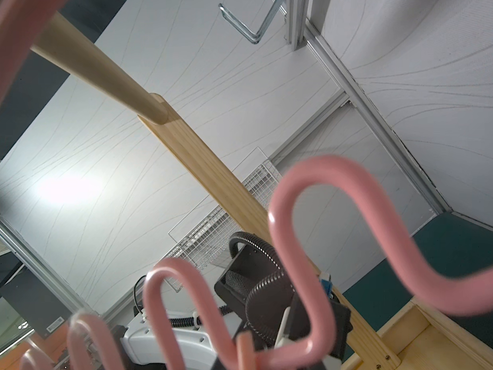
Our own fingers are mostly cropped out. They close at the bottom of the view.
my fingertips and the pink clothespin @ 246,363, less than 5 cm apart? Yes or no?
yes
